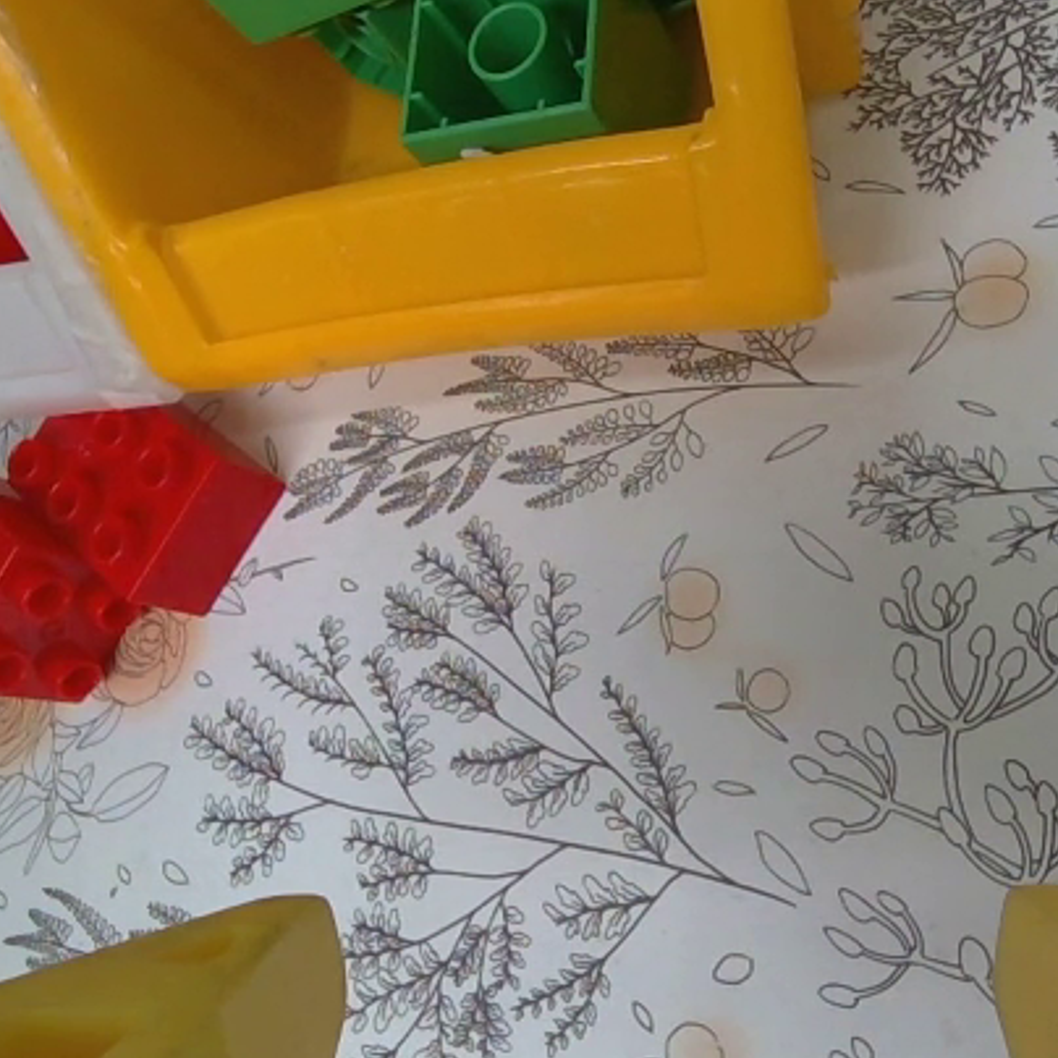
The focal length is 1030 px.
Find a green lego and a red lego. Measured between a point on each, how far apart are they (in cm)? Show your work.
Green lego: at (540, 45), depth ≈ 14.7 cm
Red lego: at (145, 491), depth ≈ 18.8 cm
Gap in the image plane ≈ 10.0 cm
Depth gap = 18.8 - 14.7 = 4.1 cm
Total distance = sqrt(gap in the image plane^2 + depth gap^2) = sqrt(10.0^2 + 4.1^2) = 10.8 cm
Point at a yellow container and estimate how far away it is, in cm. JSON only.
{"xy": [187, 150], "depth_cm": 17.4}
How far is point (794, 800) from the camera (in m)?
0.154
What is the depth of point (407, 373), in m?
0.200
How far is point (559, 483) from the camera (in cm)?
18.2
